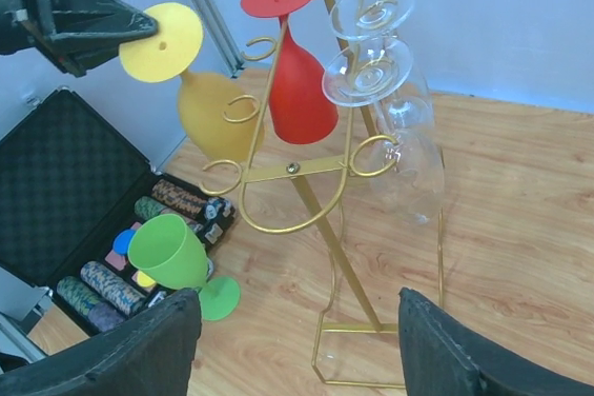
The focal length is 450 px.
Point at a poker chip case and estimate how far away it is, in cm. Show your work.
Position in the image: (36, 208)
Endpoints: (30, 285), (130, 144)
Apparent size = sqrt((130 - 30)**2 + (285 - 144)**2) = 173 px
Physical size ~ 30.0 cm
Depth = focal length * physical size / apparent size = 450 * 30.0 / 173 = 78.0 cm
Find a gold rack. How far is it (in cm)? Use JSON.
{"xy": [295, 171], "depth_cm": 31.0}
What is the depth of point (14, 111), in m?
0.745
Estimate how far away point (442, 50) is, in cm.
72.9
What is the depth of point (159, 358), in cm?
11.2
